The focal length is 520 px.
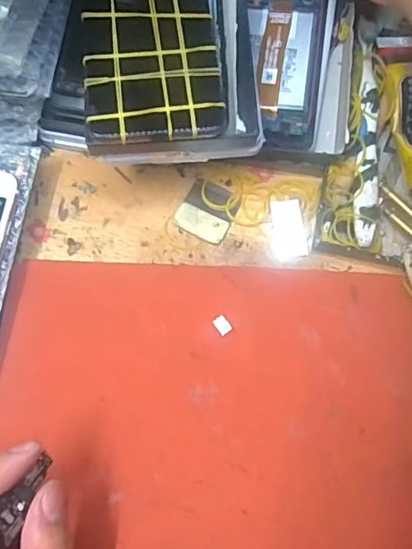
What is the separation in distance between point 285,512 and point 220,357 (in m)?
0.091

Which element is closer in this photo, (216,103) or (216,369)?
(216,103)

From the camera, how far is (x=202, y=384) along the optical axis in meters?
0.315

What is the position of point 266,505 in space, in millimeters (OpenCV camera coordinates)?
(33, 126, 296)

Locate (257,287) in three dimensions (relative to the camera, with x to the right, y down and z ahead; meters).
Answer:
(0.033, 0.008, 0.332)

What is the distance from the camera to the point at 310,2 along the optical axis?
1.159ft

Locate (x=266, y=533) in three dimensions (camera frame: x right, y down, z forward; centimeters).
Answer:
(3.2, 13.9, 29.2)

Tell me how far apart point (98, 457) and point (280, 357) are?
119 mm

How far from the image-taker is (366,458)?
303mm

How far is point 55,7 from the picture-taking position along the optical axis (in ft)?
1.030

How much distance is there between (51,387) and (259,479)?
0.129 m

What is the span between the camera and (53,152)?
14.26 inches

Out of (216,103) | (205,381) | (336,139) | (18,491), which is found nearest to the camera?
(18,491)

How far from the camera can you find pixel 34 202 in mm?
349

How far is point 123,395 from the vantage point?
312mm

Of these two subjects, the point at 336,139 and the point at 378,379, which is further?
the point at 336,139

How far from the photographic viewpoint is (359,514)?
29.5 centimetres

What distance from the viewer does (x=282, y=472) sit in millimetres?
301

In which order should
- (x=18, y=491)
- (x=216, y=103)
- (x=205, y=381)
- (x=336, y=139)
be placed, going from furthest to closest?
(x=336, y=139) > (x=205, y=381) > (x=216, y=103) > (x=18, y=491)

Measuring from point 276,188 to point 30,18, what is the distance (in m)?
0.185

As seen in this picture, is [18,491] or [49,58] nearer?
[18,491]

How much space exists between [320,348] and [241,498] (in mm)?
96

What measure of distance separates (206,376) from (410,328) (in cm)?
13.2
